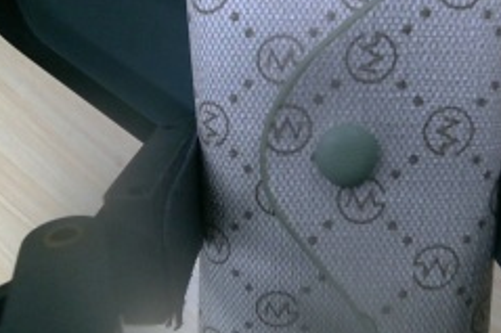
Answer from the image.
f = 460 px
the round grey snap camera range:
7 centimeters
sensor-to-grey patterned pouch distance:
7 centimeters
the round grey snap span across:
1 centimeter
